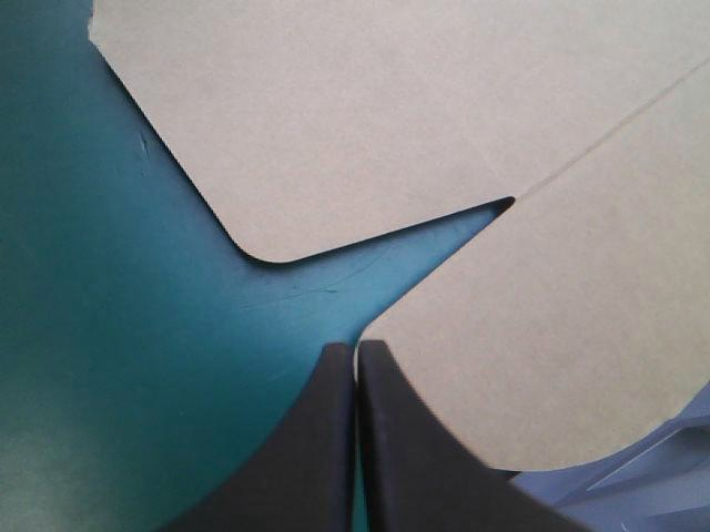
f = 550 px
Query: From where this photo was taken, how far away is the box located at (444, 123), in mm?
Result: 222 mm.
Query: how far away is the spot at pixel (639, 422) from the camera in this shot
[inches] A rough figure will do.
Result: 8 in.
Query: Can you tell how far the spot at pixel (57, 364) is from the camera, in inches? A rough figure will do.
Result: Around 7 in.
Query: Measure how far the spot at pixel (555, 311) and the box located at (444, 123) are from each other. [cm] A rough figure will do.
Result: Best guess: 8 cm.
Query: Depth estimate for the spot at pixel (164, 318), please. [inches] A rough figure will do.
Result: It's 8 in away.
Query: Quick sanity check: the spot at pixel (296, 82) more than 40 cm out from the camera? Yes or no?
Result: No
